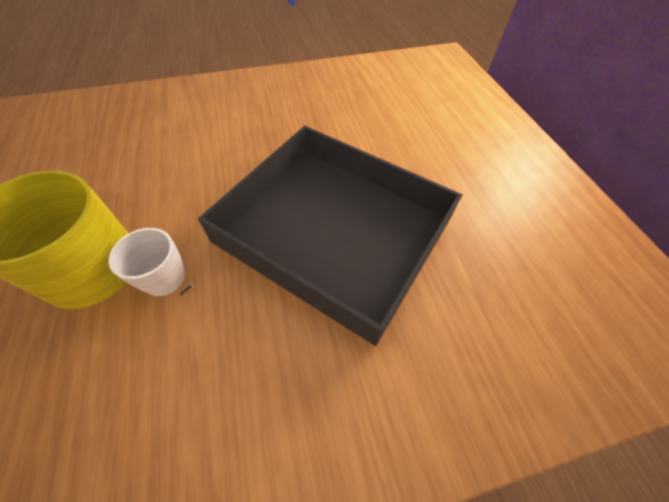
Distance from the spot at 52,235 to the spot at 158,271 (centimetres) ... 17.0
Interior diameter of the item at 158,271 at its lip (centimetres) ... 5.6
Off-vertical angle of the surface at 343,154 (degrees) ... 0
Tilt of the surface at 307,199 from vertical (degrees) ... 90
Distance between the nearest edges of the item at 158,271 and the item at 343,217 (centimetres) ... 3.6
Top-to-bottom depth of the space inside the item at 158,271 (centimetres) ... 5.2
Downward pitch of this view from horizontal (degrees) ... 57
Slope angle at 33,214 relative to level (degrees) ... 89
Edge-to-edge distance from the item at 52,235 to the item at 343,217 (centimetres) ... 8.2
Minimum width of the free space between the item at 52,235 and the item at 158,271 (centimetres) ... 0.6
